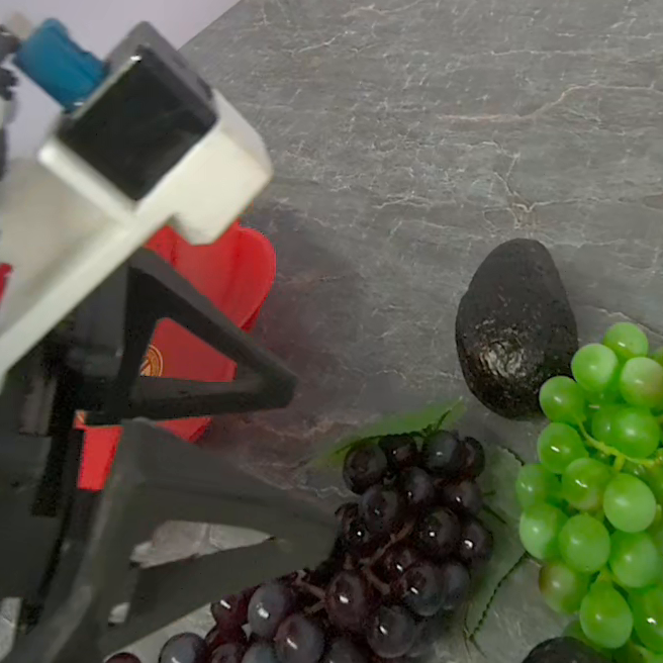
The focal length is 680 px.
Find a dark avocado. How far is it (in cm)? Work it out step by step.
Pixel: (514, 310)
Endpoints: (502, 243), (528, 416)
Size in the image = sqrt((528 - 502)**2 + (416 - 243)**2) = 175 px
Actual size ~ 8.3 cm
Depth = focal length * actual size / size in the image = 680 * 8.3 / 175 = 32.3 cm
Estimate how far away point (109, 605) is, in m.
0.174
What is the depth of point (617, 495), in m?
0.246
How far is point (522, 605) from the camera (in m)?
0.281
